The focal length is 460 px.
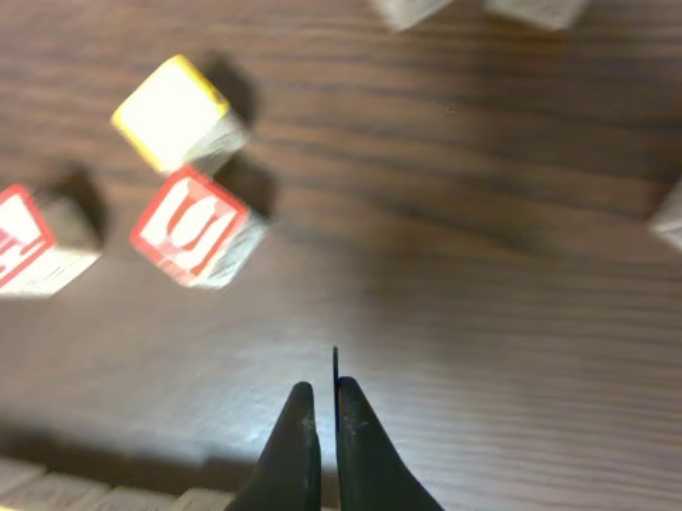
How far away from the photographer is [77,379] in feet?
0.594

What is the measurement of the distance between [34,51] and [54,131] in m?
0.040

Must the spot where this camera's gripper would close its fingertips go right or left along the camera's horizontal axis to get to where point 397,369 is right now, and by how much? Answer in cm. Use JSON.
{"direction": "right", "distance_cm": 2.6}

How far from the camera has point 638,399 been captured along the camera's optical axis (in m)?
0.162

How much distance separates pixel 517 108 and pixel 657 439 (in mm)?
125

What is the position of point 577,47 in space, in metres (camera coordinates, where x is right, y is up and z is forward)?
(0.088, 0.078, 0.176)

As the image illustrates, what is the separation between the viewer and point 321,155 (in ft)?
0.594

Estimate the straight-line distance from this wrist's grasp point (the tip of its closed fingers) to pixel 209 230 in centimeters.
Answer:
8.0

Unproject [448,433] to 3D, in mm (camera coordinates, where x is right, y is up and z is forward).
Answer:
(38, -64, 167)

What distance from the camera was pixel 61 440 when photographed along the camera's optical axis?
0.179 m

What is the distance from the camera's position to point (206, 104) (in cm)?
15.3

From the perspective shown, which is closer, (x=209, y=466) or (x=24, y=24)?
(x=209, y=466)

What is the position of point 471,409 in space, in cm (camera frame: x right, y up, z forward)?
(4.6, -5.5, 16.7)

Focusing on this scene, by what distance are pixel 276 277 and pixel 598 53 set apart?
14.7cm

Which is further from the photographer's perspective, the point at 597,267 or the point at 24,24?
the point at 24,24

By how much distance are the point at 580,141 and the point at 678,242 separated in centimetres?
4.8

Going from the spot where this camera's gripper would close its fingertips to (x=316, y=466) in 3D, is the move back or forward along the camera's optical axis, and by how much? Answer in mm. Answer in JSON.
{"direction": "back", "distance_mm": 29}

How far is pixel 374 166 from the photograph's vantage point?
0.179 meters

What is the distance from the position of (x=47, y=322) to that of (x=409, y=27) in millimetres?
191

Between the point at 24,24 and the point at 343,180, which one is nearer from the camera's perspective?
the point at 343,180

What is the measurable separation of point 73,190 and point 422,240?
0.147 metres

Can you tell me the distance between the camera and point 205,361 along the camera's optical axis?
17.7 cm

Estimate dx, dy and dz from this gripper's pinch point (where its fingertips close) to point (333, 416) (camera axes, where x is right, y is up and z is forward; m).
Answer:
(0.005, 0.007, -0.017)

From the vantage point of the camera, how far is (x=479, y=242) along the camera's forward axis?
172 millimetres

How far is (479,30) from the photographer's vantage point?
180 mm
